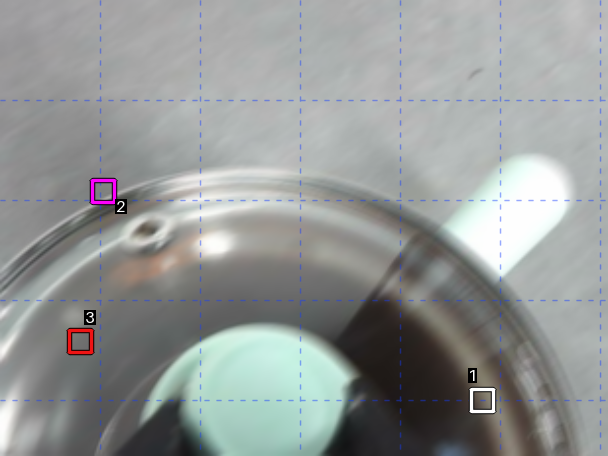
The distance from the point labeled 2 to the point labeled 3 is 21.6 centimeters.
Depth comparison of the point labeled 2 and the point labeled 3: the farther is the point labeled 2.
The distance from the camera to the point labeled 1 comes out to 16.2 centimeters.
